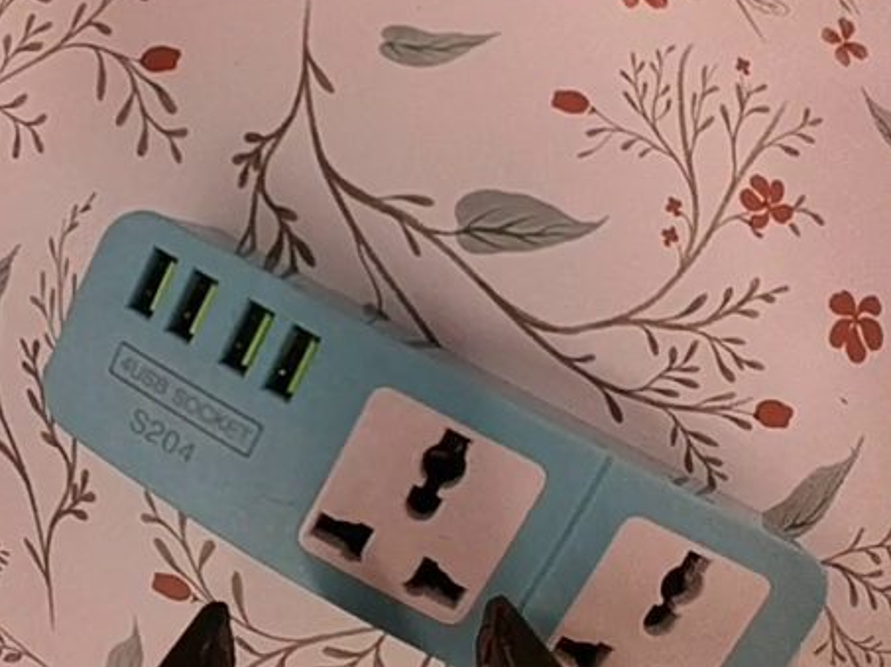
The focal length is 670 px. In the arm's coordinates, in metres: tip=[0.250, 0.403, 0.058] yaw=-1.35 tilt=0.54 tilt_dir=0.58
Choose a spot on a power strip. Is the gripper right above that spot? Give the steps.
Power strip: at (500, 408)
Where the gripper would land: (376, 589)
Gap right in the image ≈ 0.022 m
Gap up in the image ≈ 0.033 m
Image right, in the arm's axes = (cos(yaw), sin(yaw)) = (cos(-1.35), sin(-1.35)) = (0.219, -0.976)
Image up, in the arm's axes = (-sin(yaw), cos(yaw)) = (0.976, 0.219)
Move = gap right × image right + gap up × image up = 0.022 × (0.219, -0.976) + 0.033 × (0.976, 0.219) = (0.037, -0.014) m
Target = tip + move = (0.250, 0.403) + (0.037, -0.014) = (0.287, 0.389) m
Length of the move = √(0.037² + (-0.014)²) = 0.040 m
Lined up (within 0.02 m)? 0.040 ≥ 0.02, so no
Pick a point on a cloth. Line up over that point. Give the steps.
Cloth: at (541, 34)
Where the gripper would land: (376, 589)
Gap right in the image ≈ 0.035 m
Gap up in the image ≈ 0.112 m
Image right, in the arm's axes = (cos(yaw), sin(yaw)) = (cos(-1.35), sin(-1.35)) = (0.219, -0.976)
Image up, in the arm's axes = (-sin(yaw), cos(yaw)) = (0.976, 0.219)
Move = gap right × image right + gap up × image up = 0.035 × (0.219, -0.976) + 0.112 × (0.976, 0.219) = (0.117, -0.010) m
Target = tip + move = (0.250, 0.403) + (0.117, -0.010) = (0.367, 0.393) m
Length of the move = √(0.117² + (-0.010)²) = 0.117 m
Lined up before moving (within 0.02 m)? 0.117 ≥ 0.02, so no
